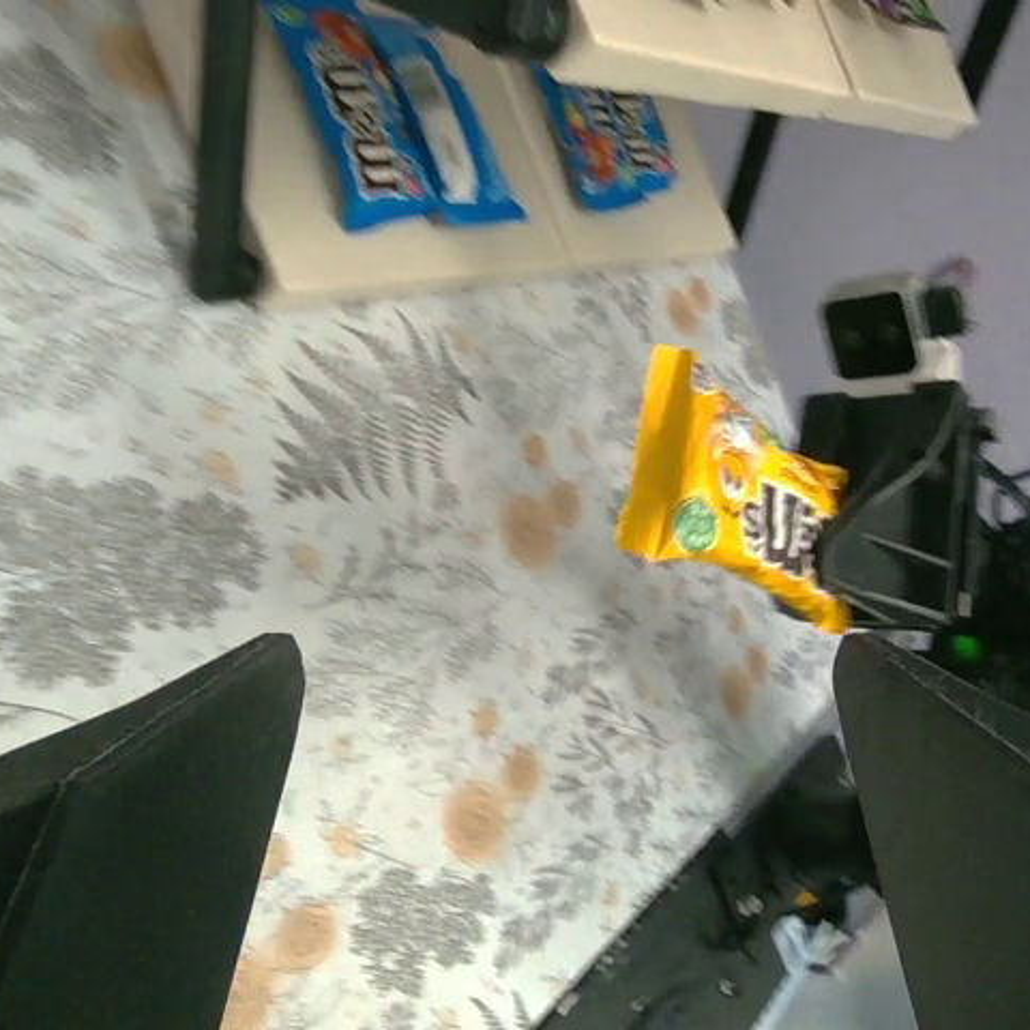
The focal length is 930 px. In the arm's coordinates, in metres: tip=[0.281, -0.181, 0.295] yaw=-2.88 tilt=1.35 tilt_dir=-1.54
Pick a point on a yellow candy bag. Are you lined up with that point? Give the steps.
Yellow candy bag: pixel (730, 503)
Spot straight below the gripper: (6, 776)
Gap right in the image ≈ 0.106 m
Gap up in the image ≈ 0.069 m
Image right, in the arm's axes = (cos(yaw), sin(yaw)) = (cos(-2.88), sin(-2.88)) = (-0.966, -0.259)
Image up, in the arm's axes = (-sin(yaw), cos(yaw)) = (0.259, -0.966)
Move = gap right × image right + gap up × image up = 0.106 × (-0.966, -0.259) + 0.069 × (0.259, -0.966) = (-0.085, -0.094) m
Target = tip + move = (0.281, -0.181) + (-0.085, -0.094) = (0.196, -0.275) m
Distance to move = √((-0.085)² + (-0.094)²) = 0.127 m
Lined up (within 0.02 m)? 0.127 ≥ 0.02, so no
